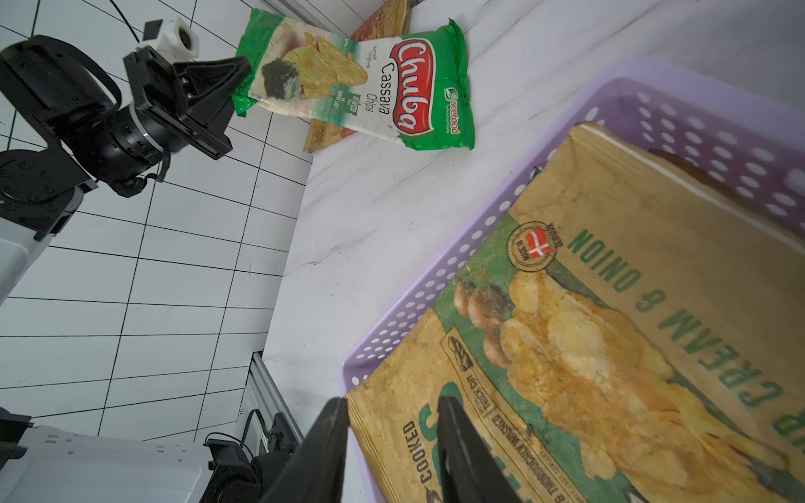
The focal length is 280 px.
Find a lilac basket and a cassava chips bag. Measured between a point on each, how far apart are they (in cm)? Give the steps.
Lilac basket: pixel (660, 107), depth ≈ 15.6 cm
Cassava chips bag: pixel (390, 88), depth ≈ 32.1 cm
Gap in the image plane ≈ 18.1 cm
Depth gap = 32.1 − 15.6 = 16.5 cm
Total distance = √(gap in the image plane² + depth gap²) = √(18.1² + 16.5²) = 24.5 cm
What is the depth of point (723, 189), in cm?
16.8
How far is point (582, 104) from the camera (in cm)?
17.6
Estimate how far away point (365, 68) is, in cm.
32.3
